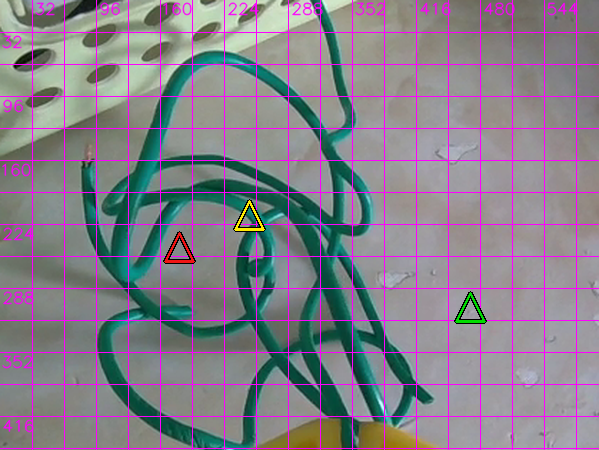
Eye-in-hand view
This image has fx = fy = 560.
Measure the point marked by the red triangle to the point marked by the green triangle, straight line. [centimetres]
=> 9.1 cm
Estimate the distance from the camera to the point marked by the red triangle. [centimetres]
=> 15.6 cm
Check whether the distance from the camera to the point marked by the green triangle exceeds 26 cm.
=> No
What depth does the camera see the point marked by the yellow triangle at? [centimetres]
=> 14.4 cm
